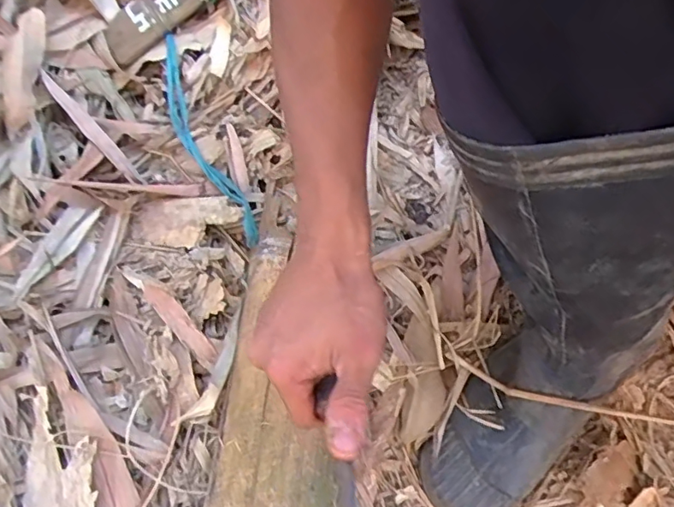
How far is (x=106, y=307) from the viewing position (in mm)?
549

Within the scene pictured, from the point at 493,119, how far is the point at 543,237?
8.9 centimetres

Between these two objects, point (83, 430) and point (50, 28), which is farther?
point (50, 28)

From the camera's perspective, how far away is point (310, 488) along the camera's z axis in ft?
1.493

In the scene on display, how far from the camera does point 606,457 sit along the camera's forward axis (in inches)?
18.61

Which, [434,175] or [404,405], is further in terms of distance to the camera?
[434,175]

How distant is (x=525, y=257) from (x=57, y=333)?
441mm

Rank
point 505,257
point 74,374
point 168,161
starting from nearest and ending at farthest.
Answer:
point 505,257
point 74,374
point 168,161

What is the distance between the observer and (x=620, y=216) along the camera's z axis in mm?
284

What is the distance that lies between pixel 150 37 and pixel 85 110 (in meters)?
0.123

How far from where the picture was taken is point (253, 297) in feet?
1.803

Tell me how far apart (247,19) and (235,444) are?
1.560 feet

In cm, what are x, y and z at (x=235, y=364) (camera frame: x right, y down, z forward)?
(-9.8, 10.7, 52.0)

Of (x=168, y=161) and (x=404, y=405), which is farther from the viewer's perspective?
(x=168, y=161)

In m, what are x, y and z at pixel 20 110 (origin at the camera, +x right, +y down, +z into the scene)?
(-0.358, -0.161, 0.609)

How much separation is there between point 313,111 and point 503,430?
30.1 cm

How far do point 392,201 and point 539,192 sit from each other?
0.337m

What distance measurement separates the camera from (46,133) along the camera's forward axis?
2.053 ft

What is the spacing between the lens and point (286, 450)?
46.8 cm

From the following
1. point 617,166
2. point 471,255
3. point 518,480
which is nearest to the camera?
point 617,166

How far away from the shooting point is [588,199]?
0.279 m

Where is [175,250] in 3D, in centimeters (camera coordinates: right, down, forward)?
(-17.4, -0.3, 58.3)

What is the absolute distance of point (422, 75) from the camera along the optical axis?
659 mm
